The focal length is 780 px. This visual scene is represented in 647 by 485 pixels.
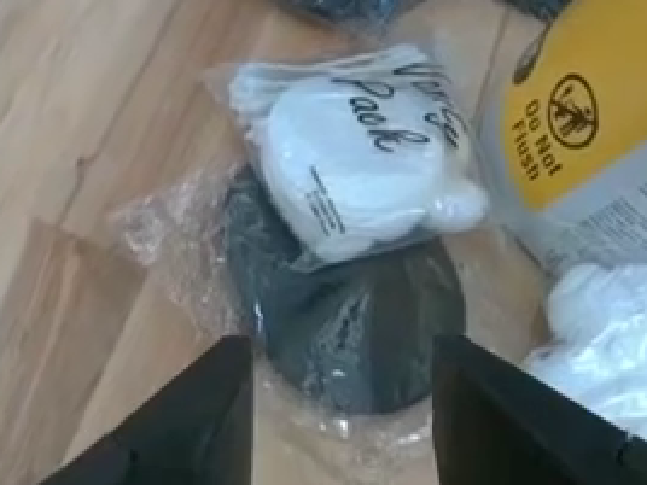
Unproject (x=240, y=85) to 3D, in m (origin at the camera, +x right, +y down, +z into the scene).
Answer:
(-0.029, -0.055, 0.270)

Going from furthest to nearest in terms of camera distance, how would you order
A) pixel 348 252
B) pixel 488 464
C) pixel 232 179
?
pixel 232 179 > pixel 348 252 > pixel 488 464

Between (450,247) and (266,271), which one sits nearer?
(266,271)

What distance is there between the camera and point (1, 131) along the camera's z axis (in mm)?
251

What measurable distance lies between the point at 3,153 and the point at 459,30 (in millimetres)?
185

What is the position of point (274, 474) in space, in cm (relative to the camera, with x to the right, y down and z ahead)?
(-1.6, 7.1, 24.0)

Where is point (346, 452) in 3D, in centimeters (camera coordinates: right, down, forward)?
(0.7, 6.6, 24.7)

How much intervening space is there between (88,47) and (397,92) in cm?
10.9

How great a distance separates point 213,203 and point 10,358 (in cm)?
8.1

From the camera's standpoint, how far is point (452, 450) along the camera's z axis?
97mm

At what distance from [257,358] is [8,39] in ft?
0.455

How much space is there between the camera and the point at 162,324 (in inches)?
9.66

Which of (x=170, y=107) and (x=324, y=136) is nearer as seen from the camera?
(x=324, y=136)

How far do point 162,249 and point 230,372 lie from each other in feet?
0.552

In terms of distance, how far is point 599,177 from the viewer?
245 millimetres

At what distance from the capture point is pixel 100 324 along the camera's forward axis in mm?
240

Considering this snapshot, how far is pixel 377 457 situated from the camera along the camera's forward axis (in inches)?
9.82

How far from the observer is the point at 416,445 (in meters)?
0.254

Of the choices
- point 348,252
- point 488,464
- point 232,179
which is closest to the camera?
point 488,464

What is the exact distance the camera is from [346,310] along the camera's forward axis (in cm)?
24.6

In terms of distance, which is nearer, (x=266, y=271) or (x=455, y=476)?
(x=455, y=476)

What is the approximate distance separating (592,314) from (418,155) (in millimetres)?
74

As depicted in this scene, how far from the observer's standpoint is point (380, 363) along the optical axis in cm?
24.8
